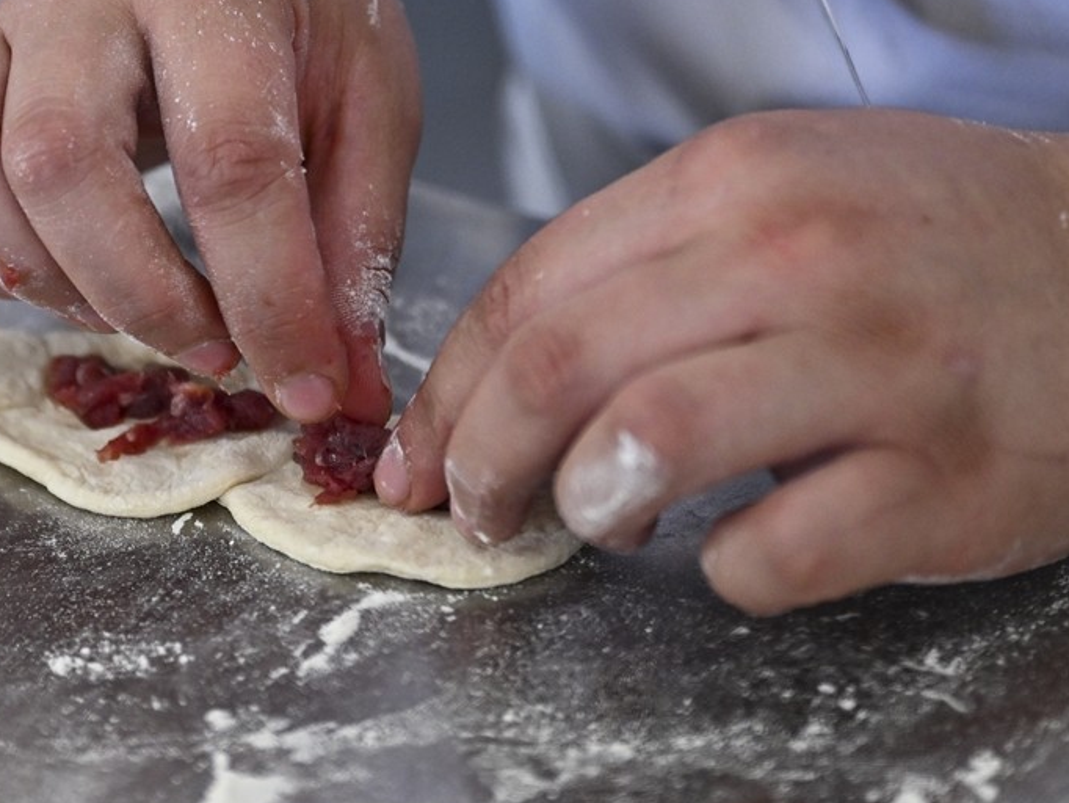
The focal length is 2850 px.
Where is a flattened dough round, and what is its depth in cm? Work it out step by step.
Position in the image: (391, 537)
Opposite edges: (218, 499), (576, 552)
Apparent span = √((576 − 218)² + (552 − 499)²) = 362 px
Physical span ≈ 6.8 cm
Distance from the camera = focal length × physical span ÷ apparent span = 2850 × 6.8 ÷ 362 = 53.5 cm
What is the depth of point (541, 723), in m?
0.496
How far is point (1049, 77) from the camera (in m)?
0.593
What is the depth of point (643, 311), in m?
0.475
